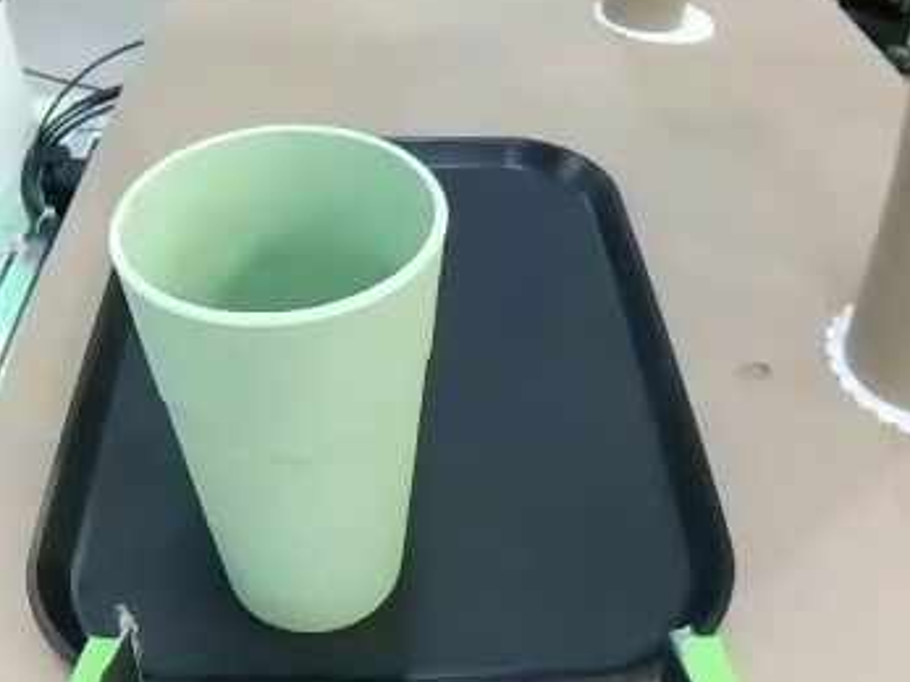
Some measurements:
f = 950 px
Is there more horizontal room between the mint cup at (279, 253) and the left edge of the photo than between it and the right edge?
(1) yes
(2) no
(2) no
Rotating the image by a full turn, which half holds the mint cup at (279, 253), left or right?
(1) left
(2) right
(1) left
